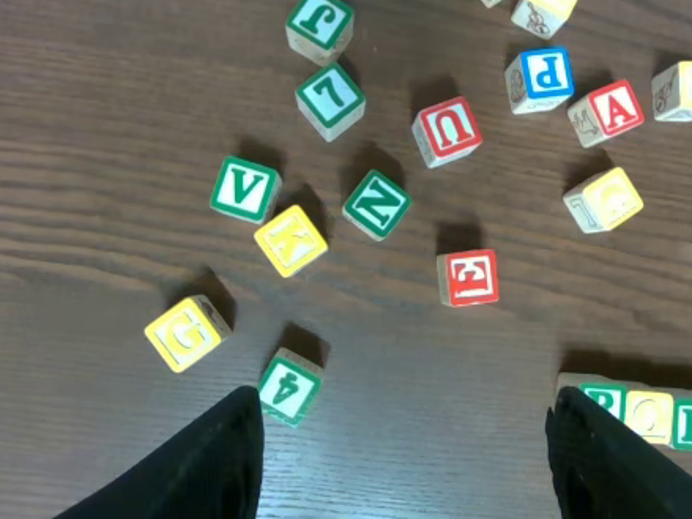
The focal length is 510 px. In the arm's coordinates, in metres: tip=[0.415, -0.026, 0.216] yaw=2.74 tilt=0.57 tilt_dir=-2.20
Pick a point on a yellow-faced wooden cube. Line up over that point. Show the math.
Yellow-faced wooden cube: pixel (189, 328)
Where the gripper would land: (349, 326)
Gap right in the picture ≈ -0.086 m
Gap up in the picture ≈ 0.001 m
Picture right, in the arm's axes = (cos(yaw), sin(yaw)) = (cos(2.74), sin(2.74)) = (-0.920, 0.391)
Picture up, in the arm's axes = (-sin(yaw), cos(yaw)) = (-0.391, -0.920)
Move = gap right × picture right + gap up × picture up = -0.086 × (-0.920, 0.391) + 0.001 × (-0.391, -0.920) = (0.079, -0.035) m
New position = tip + move = (0.415, -0.026) + (0.079, -0.035) = (0.494, -0.061) m
Length of the move = √(0.079² + (-0.035)²) = 0.086 m
Lined up already (within 0.02 m)? 0.086 ≥ 0.02, so no
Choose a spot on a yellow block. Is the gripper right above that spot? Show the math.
Yellow block: pixel (292, 242)
Where the gripper would land: (349, 326)
Gap right in the picture ≈ -0.034 m
Gap up in the picture ≈ 0.049 m
Picture right, in the arm's axes = (cos(yaw), sin(yaw)) = (cos(2.74), sin(2.74)) = (-0.920, 0.391)
Picture up, in the arm's axes = (-sin(yaw), cos(yaw)) = (-0.391, -0.920)
Move = gap right × picture right + gap up × picture up = -0.034 × (-0.920, 0.391) + 0.049 × (-0.391, -0.920) = (0.012, -0.058) m
New position = tip + move = (0.415, -0.026) + (0.012, -0.058) = (0.427, -0.084) m
Length of the move = √(0.012² + (-0.058)²) = 0.059 m
Lined up (within 0.02 m)? 0.059 ≥ 0.02, so no
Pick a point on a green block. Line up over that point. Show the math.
Green block: pixel (375, 209)
Where the gripper would land: (349, 326)
Gap right in the picture ≈ 0.012 m
Gap up in the picture ≈ 0.068 m
Picture right, in the arm's axes = (cos(yaw), sin(yaw)) = (cos(2.74), sin(2.74)) = (-0.920, 0.391)
Picture up, in the arm's axes = (-sin(yaw), cos(yaw)) = (-0.391, -0.920)
Move = gap right × picture right + gap up × picture up = 0.012 × (-0.920, 0.391) + 0.068 × (-0.391, -0.920) = (-0.038, -0.058) m
New position = tip + move = (0.415, -0.026) + (-0.038, -0.058) = (0.377, -0.084) m
Length of the move = √((-0.038)² + (-0.058)²) = 0.069 m
Lined up already (within 0.02 m)? 0.069 ≥ 0.02, so no
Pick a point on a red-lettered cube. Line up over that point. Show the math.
Red-lettered cube: pixel (446, 130)
Where the gripper would land: (349, 326)
Gap right in the picture ≈ 0.053 m
Gap up in the picture ≈ 0.115 m
Picture right, in the arm's axes = (cos(yaw), sin(yaw)) = (cos(2.74), sin(2.74)) = (-0.920, 0.391)
Picture up, in the arm's axes = (-sin(yaw), cos(yaw)) = (-0.391, -0.920)
Move = gap right × picture right + gap up × picture up = 0.053 × (-0.920, 0.391) + 0.115 × (-0.391, -0.920) = (-0.094, -0.085) m
New position = tip + move = (0.415, -0.026) + (-0.094, -0.085) = (0.321, -0.111) m
Length of the move = √((-0.094)² + (-0.085)²) = 0.127 m
Lined up already (within 0.02 m)? 0.127 ≥ 0.02, so no
